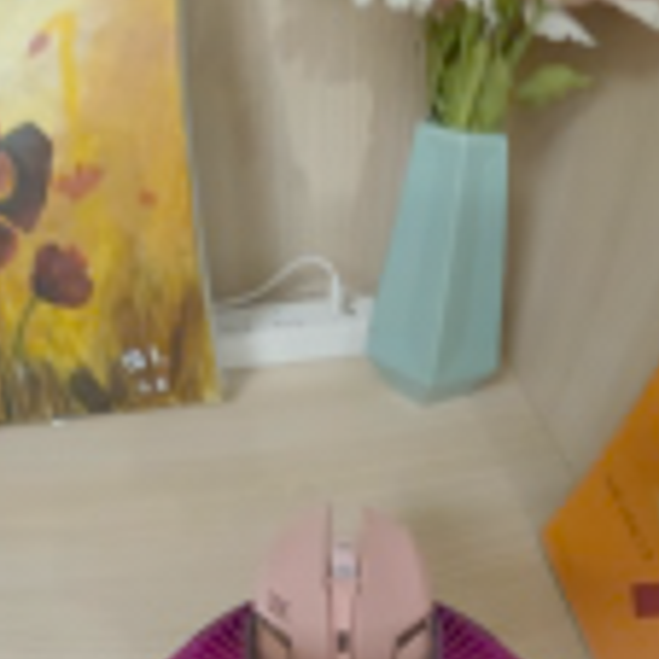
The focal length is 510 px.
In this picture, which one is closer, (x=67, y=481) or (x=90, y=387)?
(x=67, y=481)

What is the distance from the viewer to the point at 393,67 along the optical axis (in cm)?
35.2

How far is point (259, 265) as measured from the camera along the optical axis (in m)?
0.43

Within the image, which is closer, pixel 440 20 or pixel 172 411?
pixel 440 20

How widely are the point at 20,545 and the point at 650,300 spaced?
0.41m

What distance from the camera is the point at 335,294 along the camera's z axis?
1.316 ft

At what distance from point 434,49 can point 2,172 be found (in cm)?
26.5

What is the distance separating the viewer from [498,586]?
10.13 inches

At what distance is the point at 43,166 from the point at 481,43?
25.9cm

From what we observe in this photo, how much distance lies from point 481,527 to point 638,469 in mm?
118

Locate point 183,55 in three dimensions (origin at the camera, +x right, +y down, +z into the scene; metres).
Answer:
(-0.085, -0.167, 0.264)

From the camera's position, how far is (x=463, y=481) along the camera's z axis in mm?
319

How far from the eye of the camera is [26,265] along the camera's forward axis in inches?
11.57

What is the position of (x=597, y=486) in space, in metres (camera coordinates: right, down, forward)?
(0.139, 0.076, 0.229)

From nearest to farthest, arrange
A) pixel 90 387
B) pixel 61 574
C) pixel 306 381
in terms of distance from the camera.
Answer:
pixel 61 574, pixel 90 387, pixel 306 381

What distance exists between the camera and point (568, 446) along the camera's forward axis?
1.069 ft

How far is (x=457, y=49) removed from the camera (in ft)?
0.79

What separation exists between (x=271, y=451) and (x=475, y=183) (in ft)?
0.70

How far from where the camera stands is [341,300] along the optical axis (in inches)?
16.03

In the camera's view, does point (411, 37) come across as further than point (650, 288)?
Yes

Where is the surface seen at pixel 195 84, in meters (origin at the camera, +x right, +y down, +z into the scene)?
(-0.098, -0.186, 0.339)

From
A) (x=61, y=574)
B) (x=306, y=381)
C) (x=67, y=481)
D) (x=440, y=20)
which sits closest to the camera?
(x=440, y=20)

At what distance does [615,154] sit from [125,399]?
36.2 centimetres
